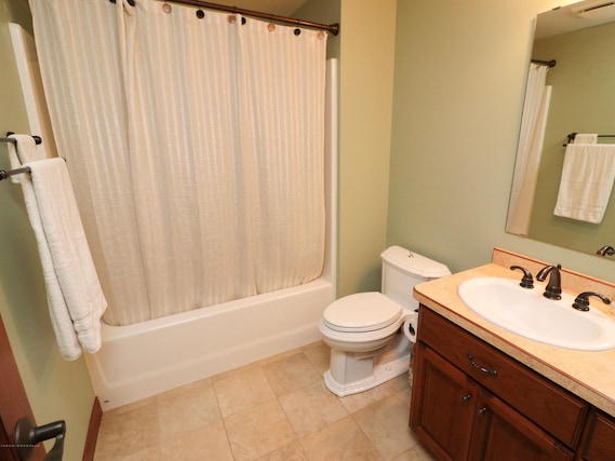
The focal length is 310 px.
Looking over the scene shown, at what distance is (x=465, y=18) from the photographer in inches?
61.1

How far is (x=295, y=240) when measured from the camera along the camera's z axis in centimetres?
216

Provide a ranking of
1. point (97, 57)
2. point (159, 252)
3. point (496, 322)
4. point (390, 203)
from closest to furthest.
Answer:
point (496, 322) → point (97, 57) → point (159, 252) → point (390, 203)

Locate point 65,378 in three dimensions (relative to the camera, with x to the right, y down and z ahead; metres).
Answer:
(-1.04, 0.64, 1.39)

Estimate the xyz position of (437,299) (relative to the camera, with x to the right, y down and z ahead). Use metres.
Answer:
(0.52, 0.28, 1.22)

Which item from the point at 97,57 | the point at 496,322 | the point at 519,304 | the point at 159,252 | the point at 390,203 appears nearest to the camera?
the point at 496,322

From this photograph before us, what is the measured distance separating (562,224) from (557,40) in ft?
2.46

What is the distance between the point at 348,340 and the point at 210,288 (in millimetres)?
928

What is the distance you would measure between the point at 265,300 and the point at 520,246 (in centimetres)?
150

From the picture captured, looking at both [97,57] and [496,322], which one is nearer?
[496,322]

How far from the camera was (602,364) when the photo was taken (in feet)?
2.76

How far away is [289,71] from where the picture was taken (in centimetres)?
189

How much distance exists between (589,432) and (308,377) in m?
1.47

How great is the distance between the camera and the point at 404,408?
68.2 inches

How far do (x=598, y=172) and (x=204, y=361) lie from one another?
87.2 inches

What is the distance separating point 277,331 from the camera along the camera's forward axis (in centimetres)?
218

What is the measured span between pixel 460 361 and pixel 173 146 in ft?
5.59

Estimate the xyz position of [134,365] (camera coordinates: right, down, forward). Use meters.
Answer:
(-0.97, 0.76, 1.81)

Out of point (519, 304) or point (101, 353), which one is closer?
point (519, 304)

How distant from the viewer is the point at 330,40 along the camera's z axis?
6.48 feet

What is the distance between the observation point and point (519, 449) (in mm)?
976

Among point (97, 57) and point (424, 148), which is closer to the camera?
point (97, 57)

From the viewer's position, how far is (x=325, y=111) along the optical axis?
2066 mm
